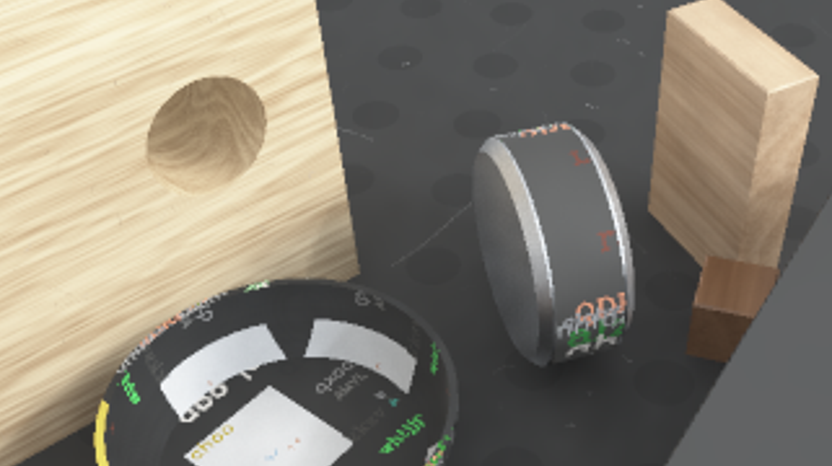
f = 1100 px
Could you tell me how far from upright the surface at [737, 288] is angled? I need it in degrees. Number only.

90

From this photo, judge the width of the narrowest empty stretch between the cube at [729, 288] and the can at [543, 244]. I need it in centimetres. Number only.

2.7

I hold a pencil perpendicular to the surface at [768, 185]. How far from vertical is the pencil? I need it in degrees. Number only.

90

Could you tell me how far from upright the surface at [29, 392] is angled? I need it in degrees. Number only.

0

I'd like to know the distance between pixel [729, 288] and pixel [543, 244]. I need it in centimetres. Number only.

8.6

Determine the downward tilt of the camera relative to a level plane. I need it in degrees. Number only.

41

